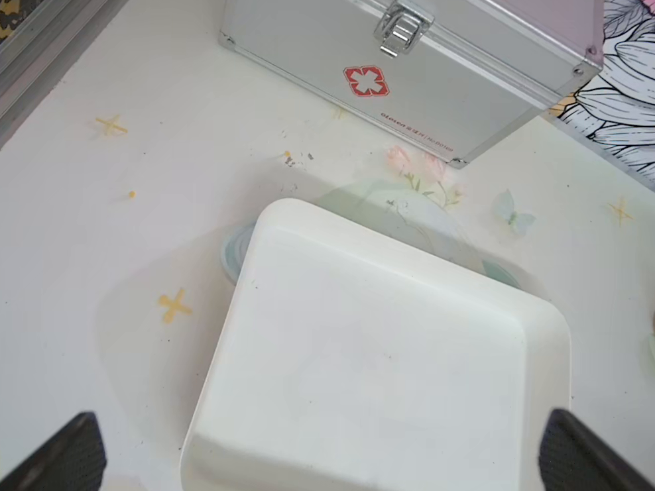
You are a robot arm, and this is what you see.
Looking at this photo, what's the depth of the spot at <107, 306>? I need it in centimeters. 29.9
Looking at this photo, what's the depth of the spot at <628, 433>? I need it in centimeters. 41.3
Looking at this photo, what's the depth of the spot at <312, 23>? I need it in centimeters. 31.5
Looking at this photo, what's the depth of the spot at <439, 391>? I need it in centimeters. 35.9
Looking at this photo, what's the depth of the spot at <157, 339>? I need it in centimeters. 30.4
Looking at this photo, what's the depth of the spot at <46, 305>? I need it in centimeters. 28.8
